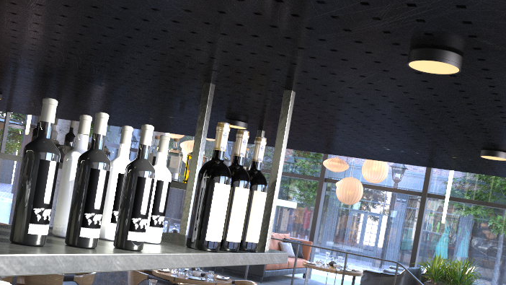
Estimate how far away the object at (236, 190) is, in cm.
200.2
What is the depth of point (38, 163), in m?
1.291
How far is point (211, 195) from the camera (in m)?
1.836
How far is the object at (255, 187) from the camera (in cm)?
212.2
